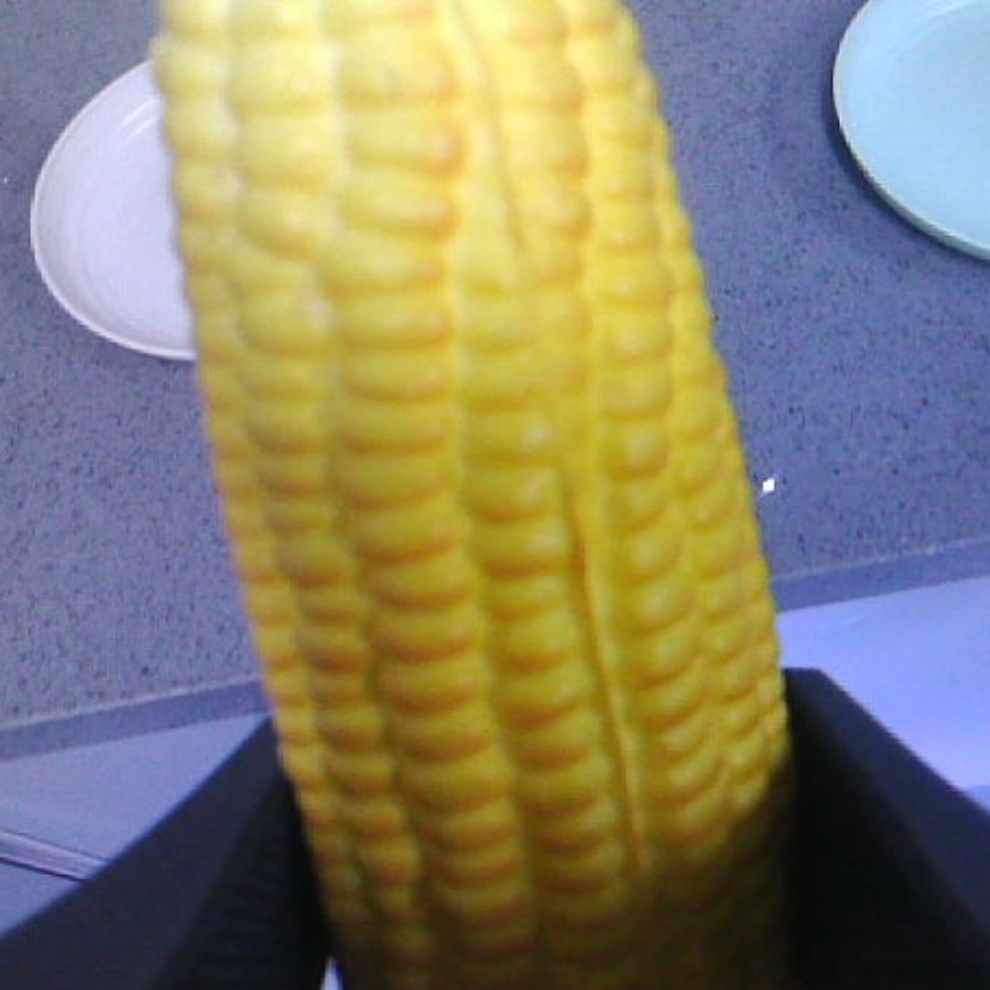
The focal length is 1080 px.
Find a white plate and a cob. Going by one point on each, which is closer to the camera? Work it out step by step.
White plate: pixel (103, 206), depth ≈ 52.3 cm
Cob: pixel (472, 424), depth ≈ 8.1 cm
Comparison: 8.1 < 52.3
Closer to the camera: cob
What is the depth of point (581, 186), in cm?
8.3
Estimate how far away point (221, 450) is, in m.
0.09
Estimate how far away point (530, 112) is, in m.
0.08
